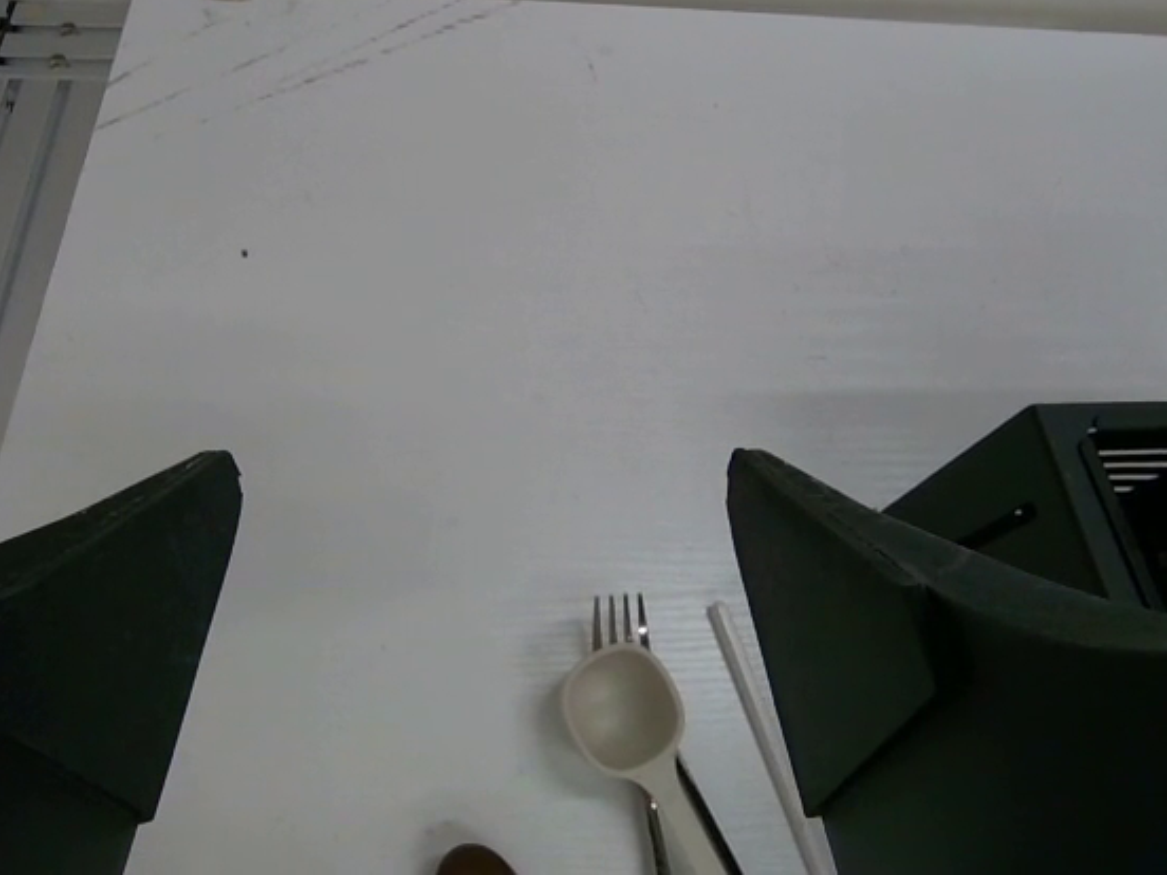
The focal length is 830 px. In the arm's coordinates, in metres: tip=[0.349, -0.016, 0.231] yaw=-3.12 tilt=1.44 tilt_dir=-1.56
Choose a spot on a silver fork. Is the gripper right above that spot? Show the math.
Silver fork: pixel (645, 802)
Where the gripper would land: (454, 698)
Gap right in the picture ≈ 0.076 m
Gap up in the picture ≈ -0.038 m
Picture right, in the arm's axes = (cos(yaw), sin(yaw)) = (cos(-3.12), sin(-3.12)) = (-1.000, -0.022)
Picture up, in the arm's axes = (-sin(yaw), cos(yaw)) = (0.022, -1.000)
Move = gap right × picture right + gap up × picture up = 0.076 × (-1.000, -0.022) + (-0.038) × (0.022, -1.000) = (-0.077, 0.036) m
Target = tip + move = (0.349, -0.016) + (-0.077, 0.036) = (0.272, 0.020) m
Length of the move = √((-0.077)² + 0.036²) = 0.085 m
Lined up (within 0.02 m)? 0.085 ≥ 0.02, so no
